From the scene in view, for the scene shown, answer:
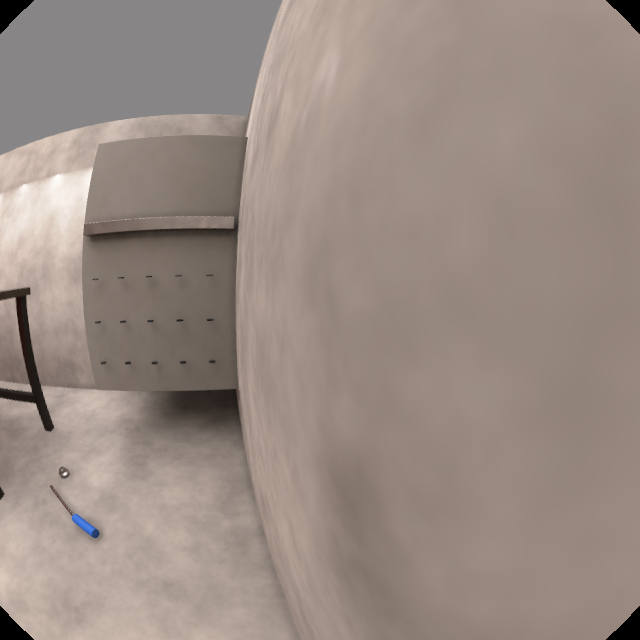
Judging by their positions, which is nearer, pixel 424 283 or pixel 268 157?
pixel 424 283

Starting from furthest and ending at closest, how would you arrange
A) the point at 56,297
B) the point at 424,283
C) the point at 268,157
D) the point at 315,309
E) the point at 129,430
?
the point at 56,297, the point at 129,430, the point at 268,157, the point at 315,309, the point at 424,283

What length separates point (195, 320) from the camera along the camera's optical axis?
1003mm

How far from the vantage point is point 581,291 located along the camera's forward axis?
0.067ft

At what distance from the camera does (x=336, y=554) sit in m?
0.092

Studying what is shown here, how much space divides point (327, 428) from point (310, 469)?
45 mm

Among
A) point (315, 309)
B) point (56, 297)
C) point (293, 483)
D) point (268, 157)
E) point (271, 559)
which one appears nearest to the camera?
point (315, 309)

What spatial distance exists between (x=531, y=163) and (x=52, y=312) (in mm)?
2271

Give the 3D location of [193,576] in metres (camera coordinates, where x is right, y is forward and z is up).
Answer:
(-0.369, 0.418, -0.749)

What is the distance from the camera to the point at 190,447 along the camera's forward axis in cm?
104.8

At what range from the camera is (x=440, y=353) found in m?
0.046

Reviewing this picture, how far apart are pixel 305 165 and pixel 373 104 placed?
0.235ft

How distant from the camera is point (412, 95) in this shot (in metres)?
0.044

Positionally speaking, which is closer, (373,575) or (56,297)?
(373,575)

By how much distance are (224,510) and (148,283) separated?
0.939 meters

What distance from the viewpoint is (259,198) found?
1.046 feet

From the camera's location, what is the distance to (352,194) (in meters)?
0.077

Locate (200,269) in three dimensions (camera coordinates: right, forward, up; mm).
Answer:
(-492, 974, 208)

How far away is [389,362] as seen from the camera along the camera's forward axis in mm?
62

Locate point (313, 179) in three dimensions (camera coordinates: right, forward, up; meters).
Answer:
(-0.003, 0.113, 0.068)

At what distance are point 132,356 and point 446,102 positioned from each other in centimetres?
124.4

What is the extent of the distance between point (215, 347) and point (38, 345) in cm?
170.6

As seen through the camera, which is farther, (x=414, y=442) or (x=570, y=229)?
(x=414, y=442)
